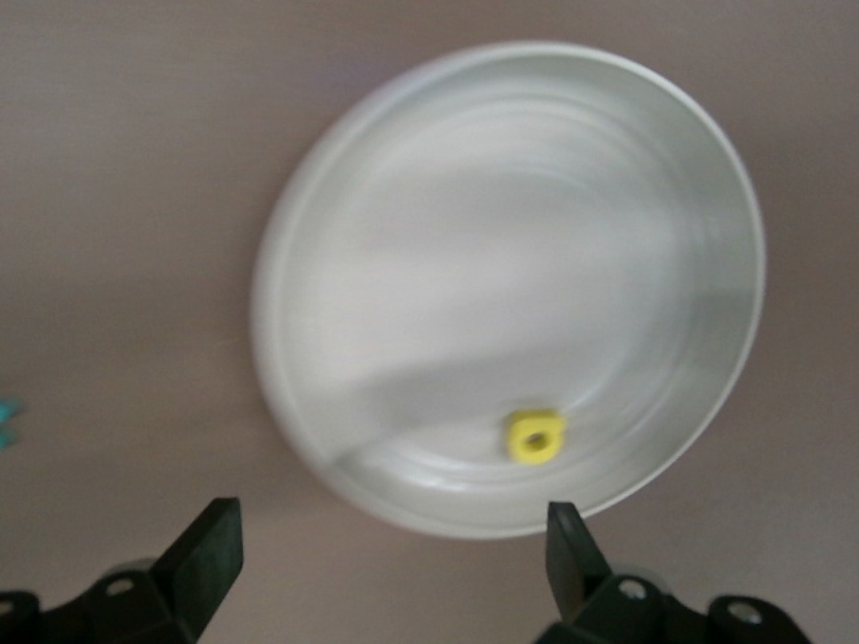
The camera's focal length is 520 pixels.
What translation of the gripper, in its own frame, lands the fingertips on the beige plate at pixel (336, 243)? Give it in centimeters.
left: 2.5, up: 8.6, forward: 4.0

